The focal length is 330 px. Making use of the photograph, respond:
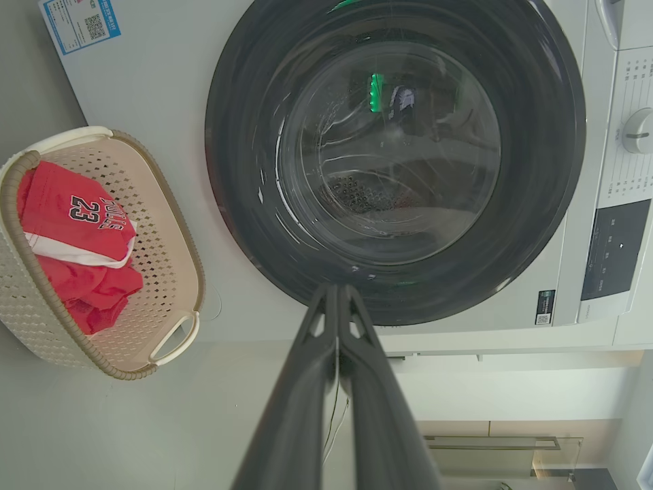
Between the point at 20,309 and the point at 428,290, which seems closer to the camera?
the point at 20,309

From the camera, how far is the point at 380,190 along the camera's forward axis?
494 mm

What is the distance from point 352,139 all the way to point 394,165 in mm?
70

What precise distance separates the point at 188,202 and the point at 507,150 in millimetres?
465

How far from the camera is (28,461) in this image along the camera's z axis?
1.291 ft

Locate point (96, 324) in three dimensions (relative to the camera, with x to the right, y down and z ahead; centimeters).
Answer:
(-32.2, 11.1, 47.0)

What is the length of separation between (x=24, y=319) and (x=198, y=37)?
391 mm

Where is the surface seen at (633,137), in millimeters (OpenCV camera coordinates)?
(388, -137, 392)

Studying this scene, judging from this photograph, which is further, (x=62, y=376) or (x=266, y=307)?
(x=266, y=307)

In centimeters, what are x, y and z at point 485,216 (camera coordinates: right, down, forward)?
(21.9, -3.9, 44.7)

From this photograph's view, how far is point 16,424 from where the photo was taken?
388mm

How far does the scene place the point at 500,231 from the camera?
440mm

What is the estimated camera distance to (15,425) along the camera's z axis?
38.7 cm

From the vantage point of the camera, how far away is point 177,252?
0.539 meters

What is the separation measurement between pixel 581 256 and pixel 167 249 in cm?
63.3

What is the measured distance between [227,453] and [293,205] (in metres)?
0.651

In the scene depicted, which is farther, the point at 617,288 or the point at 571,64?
the point at 617,288

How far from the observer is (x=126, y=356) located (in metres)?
0.431

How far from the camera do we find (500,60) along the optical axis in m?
0.373

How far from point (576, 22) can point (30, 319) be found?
0.688 m

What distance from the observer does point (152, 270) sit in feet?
1.736
